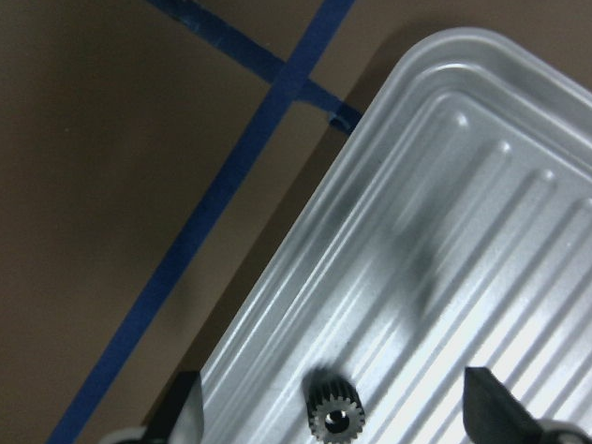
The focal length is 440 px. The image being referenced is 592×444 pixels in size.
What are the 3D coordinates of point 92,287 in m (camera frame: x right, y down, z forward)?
(-0.083, 0.026, 0.177)

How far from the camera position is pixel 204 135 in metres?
0.169

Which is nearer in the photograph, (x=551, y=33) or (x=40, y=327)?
(x=551, y=33)

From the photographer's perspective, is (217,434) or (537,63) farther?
(217,434)

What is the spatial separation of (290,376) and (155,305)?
61mm

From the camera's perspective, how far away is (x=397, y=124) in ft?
0.530

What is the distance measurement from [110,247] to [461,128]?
14.4 centimetres

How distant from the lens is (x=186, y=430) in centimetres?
12.7

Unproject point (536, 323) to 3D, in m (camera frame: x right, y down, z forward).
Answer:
(0.093, 0.039, 0.167)

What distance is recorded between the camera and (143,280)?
17.6 cm

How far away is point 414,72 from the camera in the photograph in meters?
0.153

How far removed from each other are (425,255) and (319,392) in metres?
0.067

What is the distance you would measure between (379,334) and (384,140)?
7.5cm

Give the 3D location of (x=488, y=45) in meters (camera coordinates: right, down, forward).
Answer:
(0.066, -0.061, 0.149)

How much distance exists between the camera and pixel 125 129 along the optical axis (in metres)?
0.171

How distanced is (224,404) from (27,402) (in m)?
0.085

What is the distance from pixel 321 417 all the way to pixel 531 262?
9.8 centimetres

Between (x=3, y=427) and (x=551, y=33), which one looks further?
(x=3, y=427)

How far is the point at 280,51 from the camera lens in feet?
0.540

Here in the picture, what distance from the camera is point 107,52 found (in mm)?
169

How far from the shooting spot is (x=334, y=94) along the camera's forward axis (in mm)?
165
